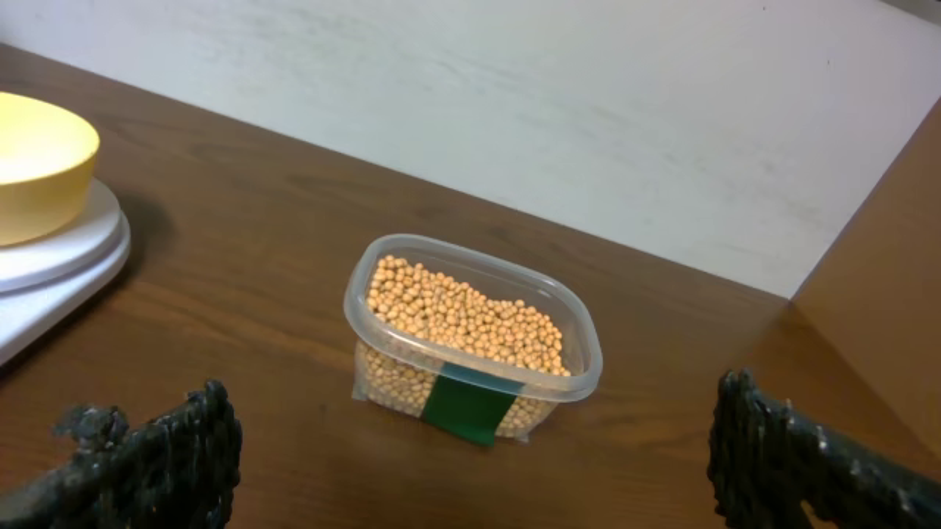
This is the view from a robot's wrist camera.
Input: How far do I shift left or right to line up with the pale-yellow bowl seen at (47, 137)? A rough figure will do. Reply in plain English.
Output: The horizontal offset in the image from the tool tip to the pale-yellow bowl seen at (47, 137) is 0.26 meters to the left.
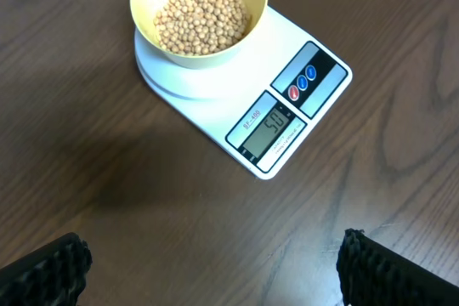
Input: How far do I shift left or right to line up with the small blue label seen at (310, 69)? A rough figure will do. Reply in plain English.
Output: The horizontal offset in the image from the tool tip to the small blue label seen at (310, 69) is 0.10 meters to the right.
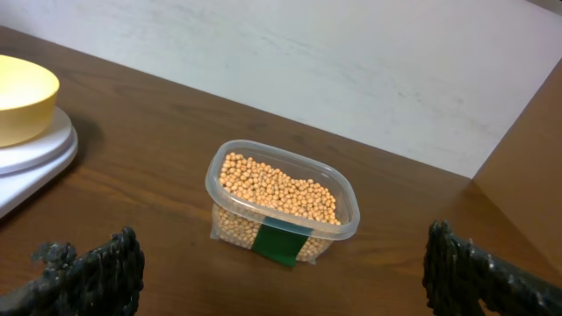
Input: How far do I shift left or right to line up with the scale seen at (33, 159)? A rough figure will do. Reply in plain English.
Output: The horizontal offset in the image from the tool tip to the scale seen at (33, 159) is 0.23 meters to the left.
